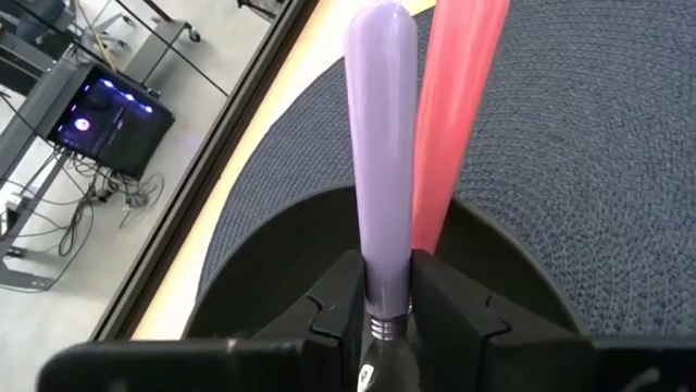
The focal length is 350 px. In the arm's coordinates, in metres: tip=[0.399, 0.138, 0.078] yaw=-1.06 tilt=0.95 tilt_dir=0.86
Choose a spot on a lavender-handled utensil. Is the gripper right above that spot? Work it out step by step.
Lavender-handled utensil: at (382, 142)
Going straight down, the gripper lands at: (383, 261)
Error right in the image ≈ 0.014 m
Error up in the image ≈ 0.015 m
Image right, in the arm's axes = (cos(yaw), sin(yaw)) = (cos(-1.06), sin(-1.06)) = (0.489, -0.872)
Image up, in the arm's axes = (-sin(yaw), cos(yaw)) = (0.872, 0.489)
Move = error right · image right + error up · image up = 0.014 · (0.489, -0.872) + 0.015 · (0.872, 0.489) = (0.020, -0.005) m
Target = tip + move = (0.399, 0.138) + (0.020, -0.005) = (0.419, 0.133) m
Length of the move = √(0.020² + (-0.005)²) = 0.021 m
Lined up (within 0.02 m)? 0.021 ≥ 0.02, so no
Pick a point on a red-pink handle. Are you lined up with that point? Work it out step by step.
Red-pink handle: at (462, 98)
Going straight down, the gripper lands at: (383, 261)
Error right in the image ≈ 0.033 m
Error up in the image ≈ 0.031 m
Image right, in the arm's axes = (cos(yaw), sin(yaw)) = (cos(-1.06), sin(-1.06)) = (0.489, -0.872)
Image up, in the arm's axes = (-sin(yaw), cos(yaw)) = (0.872, 0.489)
Move = error right · image right + error up · image up = 0.033 · (0.489, -0.872) + 0.031 · (0.872, 0.489) = (0.043, -0.014) m
Target = tip + move = (0.399, 0.138) + (0.043, -0.014) = (0.442, 0.124) m
Length of the move = √(0.043² + (-0.014)²) = 0.045 m
Lined up (within 0.02 m)? 0.045 ≥ 0.02, so no
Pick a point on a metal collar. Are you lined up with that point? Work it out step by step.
Metal collar: at (382, 328)
Going straight down, the gripper lands at: (383, 261)
Error right in the image ≈ -0.004 m
Error up in the image ≈ -0.018 m
Image right, in the arm's axes = (cos(yaw), sin(yaw)) = (cos(-1.06), sin(-1.06)) = (0.489, -0.872)
Image up, in the arm's axes = (-sin(yaw), cos(yaw)) = (0.872, 0.489)
Move = error right · image right + error up · image up = -0.004 · (0.489, -0.872) + (-0.018) · (0.872, 0.489) = (-0.018, -0.005) m
Target = tip + move = (0.399, 0.138) + (-0.018, -0.005) = (0.381, 0.133) m
Length of the move = √((-0.018)² + (-0.005)²) = 0.019 m
Lined up (within 0.02 m)? 0.019 < 0.02, so yes
